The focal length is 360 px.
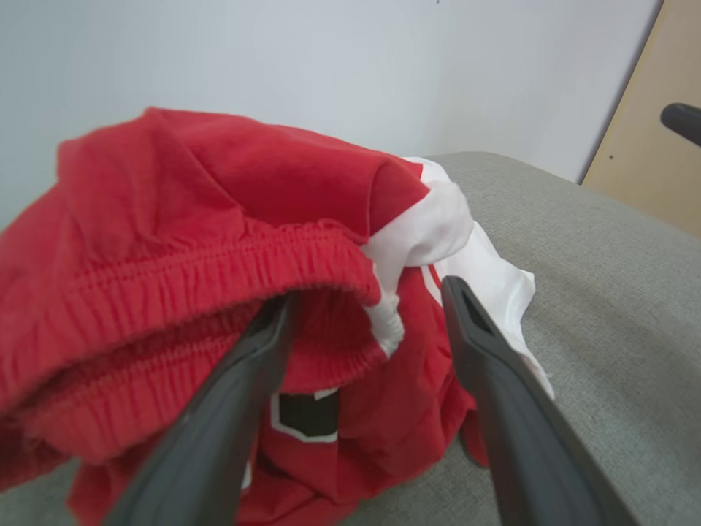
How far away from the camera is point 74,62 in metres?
0.338

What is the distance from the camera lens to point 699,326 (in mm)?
251

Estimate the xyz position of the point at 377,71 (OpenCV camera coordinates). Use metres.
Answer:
(0.041, -0.300, 0.548)

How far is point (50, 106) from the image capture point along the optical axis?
34.5 cm

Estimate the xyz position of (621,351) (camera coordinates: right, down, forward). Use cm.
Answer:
(17.4, 5.8, 22.3)

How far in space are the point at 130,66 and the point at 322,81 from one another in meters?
0.239

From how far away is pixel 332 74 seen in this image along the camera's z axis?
0.505 metres

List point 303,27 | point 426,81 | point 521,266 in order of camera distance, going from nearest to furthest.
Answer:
point 521,266 < point 303,27 < point 426,81

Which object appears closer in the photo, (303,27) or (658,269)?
(658,269)

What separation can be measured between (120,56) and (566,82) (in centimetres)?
99.7

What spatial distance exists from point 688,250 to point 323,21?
0.508 metres

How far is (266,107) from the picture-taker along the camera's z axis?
0.473 m

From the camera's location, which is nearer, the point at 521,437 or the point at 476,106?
the point at 521,437

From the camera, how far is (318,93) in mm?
507

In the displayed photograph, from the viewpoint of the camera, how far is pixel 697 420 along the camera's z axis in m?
0.185

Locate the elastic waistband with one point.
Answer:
(190, 277)

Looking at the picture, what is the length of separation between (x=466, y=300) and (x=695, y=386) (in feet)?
0.727

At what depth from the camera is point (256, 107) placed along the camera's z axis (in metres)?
0.467
